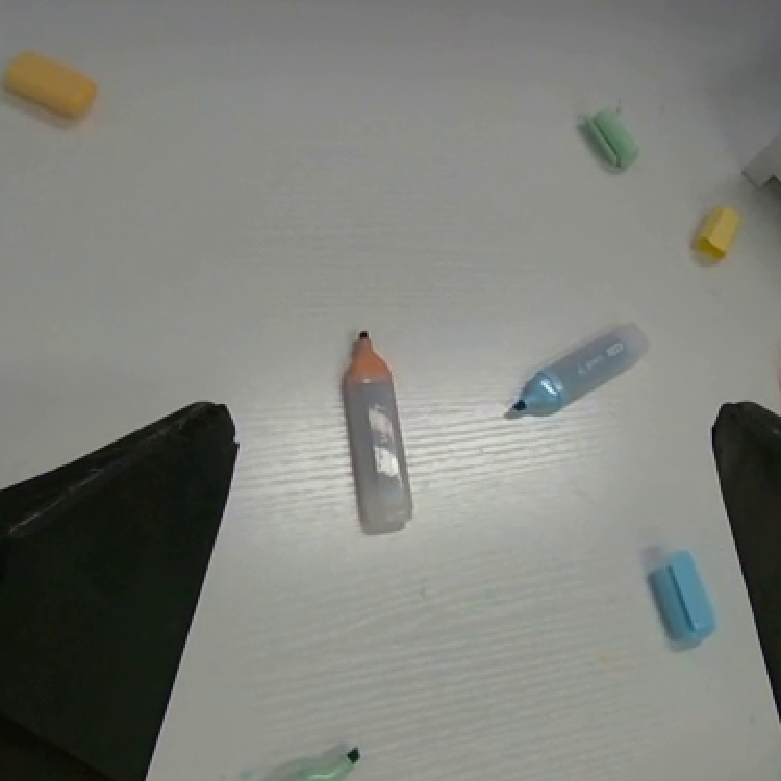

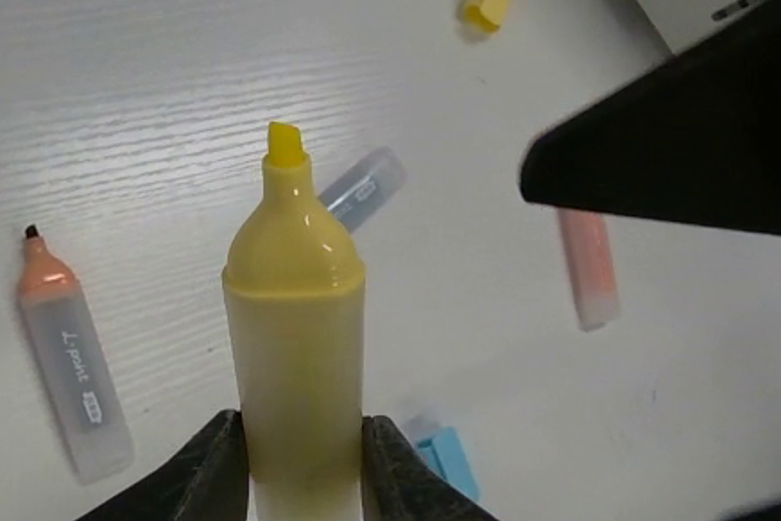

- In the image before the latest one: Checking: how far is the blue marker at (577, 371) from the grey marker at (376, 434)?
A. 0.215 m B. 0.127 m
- B.
